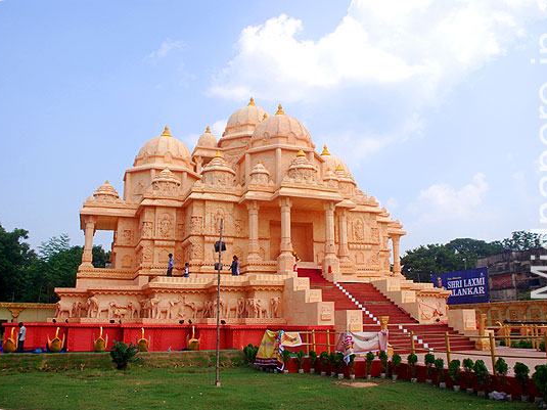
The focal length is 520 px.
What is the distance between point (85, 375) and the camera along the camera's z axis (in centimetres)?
1348

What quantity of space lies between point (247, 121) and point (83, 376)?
27648 millimetres

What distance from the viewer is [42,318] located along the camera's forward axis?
33.4 meters

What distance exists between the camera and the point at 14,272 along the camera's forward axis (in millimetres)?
42618

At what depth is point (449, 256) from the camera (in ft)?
214

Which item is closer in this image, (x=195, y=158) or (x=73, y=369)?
(x=73, y=369)

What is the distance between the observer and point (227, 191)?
92.7ft

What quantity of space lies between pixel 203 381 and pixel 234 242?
50.8 ft

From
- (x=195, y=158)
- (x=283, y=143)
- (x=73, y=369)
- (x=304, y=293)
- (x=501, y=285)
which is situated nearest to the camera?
(x=73, y=369)

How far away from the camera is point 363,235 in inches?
1247

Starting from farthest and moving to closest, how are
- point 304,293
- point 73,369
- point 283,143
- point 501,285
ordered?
point 501,285
point 283,143
point 304,293
point 73,369

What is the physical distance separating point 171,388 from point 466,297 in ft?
108

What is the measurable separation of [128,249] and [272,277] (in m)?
12.6

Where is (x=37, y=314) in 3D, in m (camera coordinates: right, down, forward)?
(-15.27, 7.07, 33.45)

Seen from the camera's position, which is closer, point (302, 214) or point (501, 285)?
point (302, 214)

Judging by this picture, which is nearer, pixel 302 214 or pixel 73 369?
pixel 73 369

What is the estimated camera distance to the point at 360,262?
3123 centimetres

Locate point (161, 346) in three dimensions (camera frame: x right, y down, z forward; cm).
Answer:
(-404, 507, 1854)

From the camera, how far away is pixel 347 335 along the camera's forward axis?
13.1 m

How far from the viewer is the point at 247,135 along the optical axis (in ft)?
124

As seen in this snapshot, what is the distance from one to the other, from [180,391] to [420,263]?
56.4m

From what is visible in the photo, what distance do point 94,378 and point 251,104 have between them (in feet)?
97.2

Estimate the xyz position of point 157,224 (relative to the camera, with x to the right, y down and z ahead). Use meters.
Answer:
(-6.53, 1.10, 29.19)
